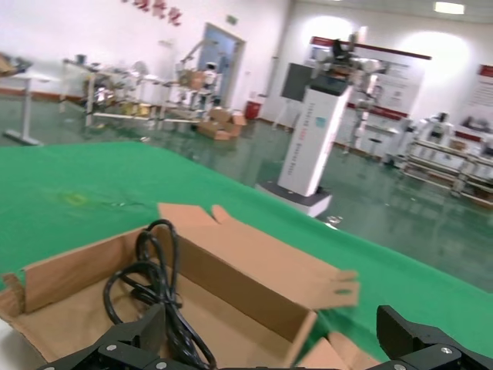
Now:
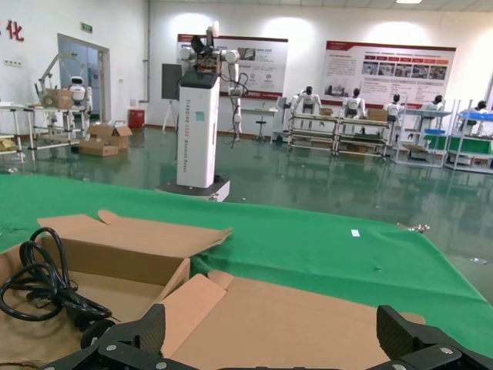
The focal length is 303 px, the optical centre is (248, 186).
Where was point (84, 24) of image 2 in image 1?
[230, 16]
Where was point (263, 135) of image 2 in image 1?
[373, 154]
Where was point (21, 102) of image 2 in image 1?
[163, 78]
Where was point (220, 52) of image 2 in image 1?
[359, 60]
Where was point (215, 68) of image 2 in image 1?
[348, 76]
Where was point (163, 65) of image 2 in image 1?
[291, 64]
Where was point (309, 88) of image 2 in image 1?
[443, 115]
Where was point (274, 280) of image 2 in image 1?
out of view
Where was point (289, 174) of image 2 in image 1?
[392, 203]
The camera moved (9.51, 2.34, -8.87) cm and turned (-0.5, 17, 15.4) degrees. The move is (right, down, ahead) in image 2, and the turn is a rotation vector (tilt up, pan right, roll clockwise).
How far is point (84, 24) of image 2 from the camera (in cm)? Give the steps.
In image 1: (230, 16)
Lens distortion: small
Without the rotation = (230, 16) rotated by (0.5, -17, -15.4) degrees = (85, 22)
Disparity in y = 22 − 24 = -2 px, too small to triangulate
Depth ≈ 540.8 cm
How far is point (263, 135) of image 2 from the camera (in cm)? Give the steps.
In image 1: (373, 154)
Lens distortion: small
Without the rotation = (373, 154) rotated by (0.5, -17, -15.4) degrees = (266, 135)
Disparity in x = 266 − 263 = 3 px, too small to triangulate
Depth ≈ 666.9 cm
